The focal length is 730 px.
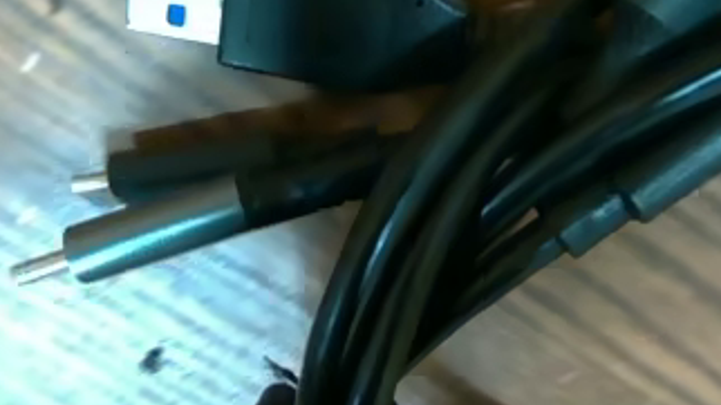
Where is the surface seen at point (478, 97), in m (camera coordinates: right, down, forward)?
(0.013, -0.012, 0.084)

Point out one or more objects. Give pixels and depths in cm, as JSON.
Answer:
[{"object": "blue-tongued USB plug", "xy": [265, 1], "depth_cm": 8.8}]

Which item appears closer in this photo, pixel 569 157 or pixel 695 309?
pixel 569 157

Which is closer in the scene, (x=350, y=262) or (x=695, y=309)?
(x=350, y=262)

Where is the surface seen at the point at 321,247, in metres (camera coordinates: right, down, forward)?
(-0.006, 0.006, 0.107)

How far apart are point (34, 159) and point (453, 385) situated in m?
0.072

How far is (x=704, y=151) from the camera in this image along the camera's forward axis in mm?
82

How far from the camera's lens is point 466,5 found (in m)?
0.091

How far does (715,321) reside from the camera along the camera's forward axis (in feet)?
0.369

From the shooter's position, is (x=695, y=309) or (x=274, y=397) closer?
(x=274, y=397)

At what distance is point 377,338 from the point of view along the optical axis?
8.3cm

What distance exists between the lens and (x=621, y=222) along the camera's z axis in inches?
3.46

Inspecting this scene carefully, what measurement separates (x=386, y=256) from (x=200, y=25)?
0.038m

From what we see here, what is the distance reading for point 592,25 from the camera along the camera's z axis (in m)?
0.085

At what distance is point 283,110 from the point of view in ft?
0.325

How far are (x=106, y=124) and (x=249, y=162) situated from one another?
21 millimetres

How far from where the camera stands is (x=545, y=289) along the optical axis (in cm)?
11.0
